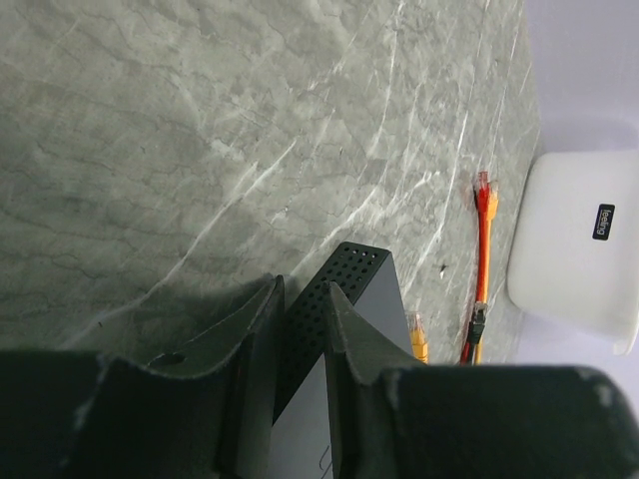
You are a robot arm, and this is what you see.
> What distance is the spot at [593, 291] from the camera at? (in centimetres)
46.7
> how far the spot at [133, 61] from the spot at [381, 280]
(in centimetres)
12.2
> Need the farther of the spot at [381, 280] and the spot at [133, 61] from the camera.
spot at [381, 280]
